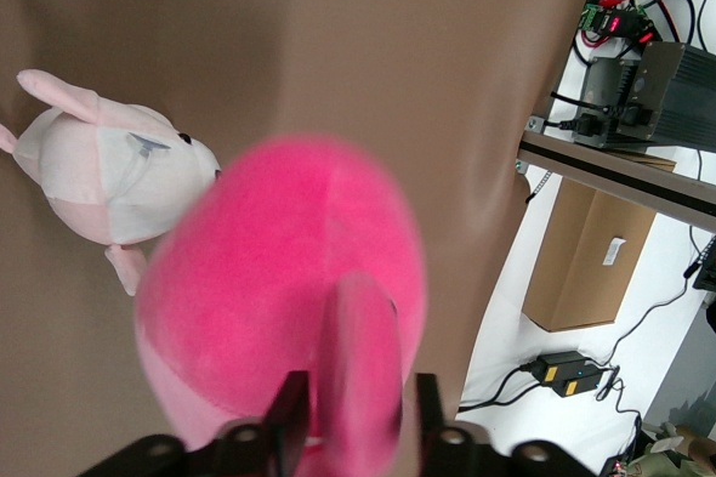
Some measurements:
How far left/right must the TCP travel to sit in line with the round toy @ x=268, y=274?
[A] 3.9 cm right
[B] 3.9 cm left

[B]

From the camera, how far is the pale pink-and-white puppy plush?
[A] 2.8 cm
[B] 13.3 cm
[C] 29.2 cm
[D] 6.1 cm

[C]

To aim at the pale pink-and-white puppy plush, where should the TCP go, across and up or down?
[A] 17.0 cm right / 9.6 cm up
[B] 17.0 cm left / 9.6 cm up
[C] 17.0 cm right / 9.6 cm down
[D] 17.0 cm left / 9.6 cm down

[B]

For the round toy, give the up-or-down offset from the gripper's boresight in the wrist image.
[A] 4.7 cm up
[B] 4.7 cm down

[A]

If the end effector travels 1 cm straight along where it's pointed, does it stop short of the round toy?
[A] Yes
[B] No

[A]

